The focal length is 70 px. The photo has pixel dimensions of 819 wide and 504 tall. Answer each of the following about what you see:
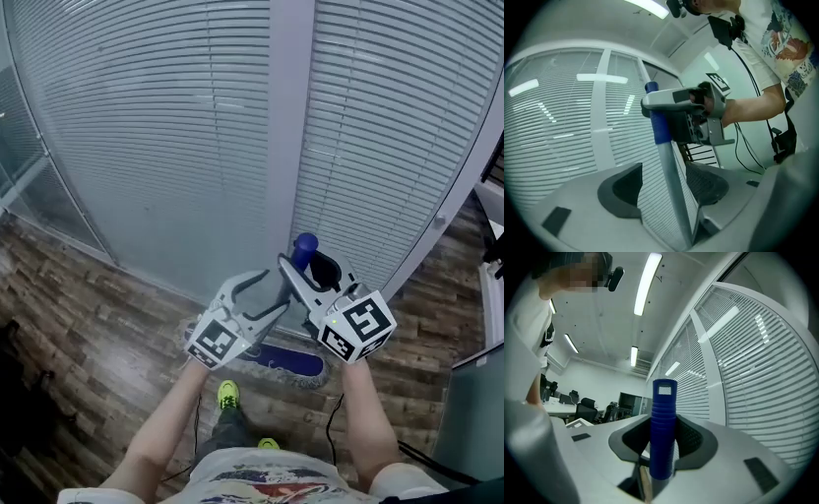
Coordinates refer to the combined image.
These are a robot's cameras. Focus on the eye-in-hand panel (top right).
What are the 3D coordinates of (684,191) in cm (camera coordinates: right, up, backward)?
(16.3, -52.2, -45.8)

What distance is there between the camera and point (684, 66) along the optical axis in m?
1.72

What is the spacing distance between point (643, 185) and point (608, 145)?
287 mm

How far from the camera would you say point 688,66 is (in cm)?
132.1

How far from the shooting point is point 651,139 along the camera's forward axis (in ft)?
1.65

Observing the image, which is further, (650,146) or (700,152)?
(700,152)

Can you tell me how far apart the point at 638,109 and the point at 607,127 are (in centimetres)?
25.7

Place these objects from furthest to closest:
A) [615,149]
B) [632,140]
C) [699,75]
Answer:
[699,75] > [632,140] > [615,149]

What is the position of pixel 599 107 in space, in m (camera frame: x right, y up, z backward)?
(-0.380, 0.104, -0.356)

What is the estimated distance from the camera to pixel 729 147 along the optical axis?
3.359 feet

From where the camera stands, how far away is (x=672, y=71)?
138.7 centimetres

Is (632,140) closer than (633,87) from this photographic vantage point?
Yes

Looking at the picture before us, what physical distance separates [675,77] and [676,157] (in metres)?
1.68

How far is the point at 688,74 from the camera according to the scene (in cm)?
135.5

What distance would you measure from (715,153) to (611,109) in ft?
5.50

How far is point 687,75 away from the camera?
1383 millimetres

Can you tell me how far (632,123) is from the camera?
1.523 ft
